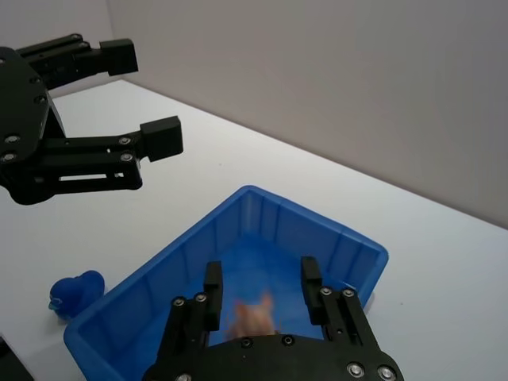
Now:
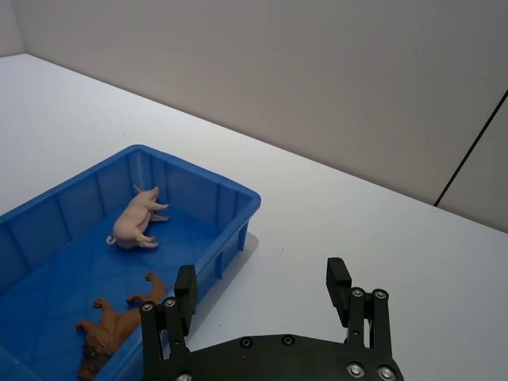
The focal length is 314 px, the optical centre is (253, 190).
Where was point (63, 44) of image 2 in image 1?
[155, 70]
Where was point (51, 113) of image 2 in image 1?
hidden
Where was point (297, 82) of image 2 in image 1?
[406, 113]
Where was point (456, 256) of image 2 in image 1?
out of view
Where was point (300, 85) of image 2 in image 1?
[409, 116]
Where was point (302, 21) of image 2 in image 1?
[419, 50]
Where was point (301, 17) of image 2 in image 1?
[418, 45]
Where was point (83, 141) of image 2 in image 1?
[182, 172]
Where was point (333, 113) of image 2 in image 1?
[448, 147]
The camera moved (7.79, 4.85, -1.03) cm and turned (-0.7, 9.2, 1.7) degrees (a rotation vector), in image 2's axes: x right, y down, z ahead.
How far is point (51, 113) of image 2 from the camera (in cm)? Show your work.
Same point in image 1: hidden, so can't triangulate
Depth ≈ 57.5 cm
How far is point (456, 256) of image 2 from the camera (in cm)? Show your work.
Same point in image 1: out of view, so can't triangulate
Depth ≈ 41.1 cm
